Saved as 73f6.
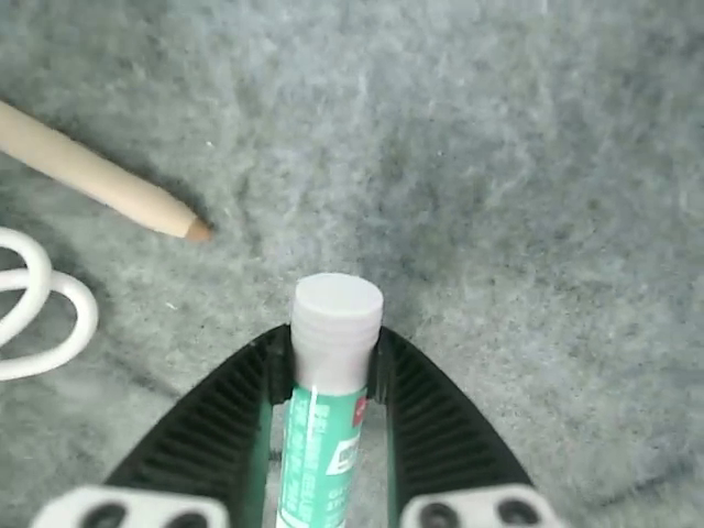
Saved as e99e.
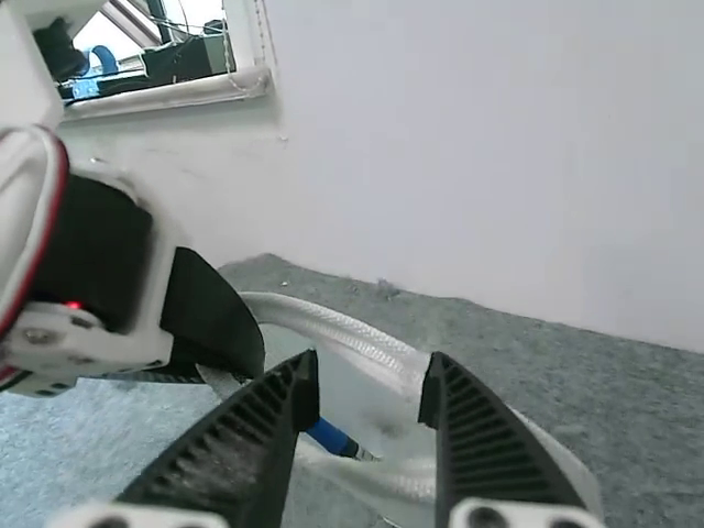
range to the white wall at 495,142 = 46.2 centimeters
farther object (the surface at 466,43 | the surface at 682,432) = the surface at 466,43
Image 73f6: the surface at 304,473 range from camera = 12.8 centimeters
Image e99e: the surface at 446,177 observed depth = 51.2 centimeters
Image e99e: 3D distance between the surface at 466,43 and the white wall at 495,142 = 9.1 centimeters
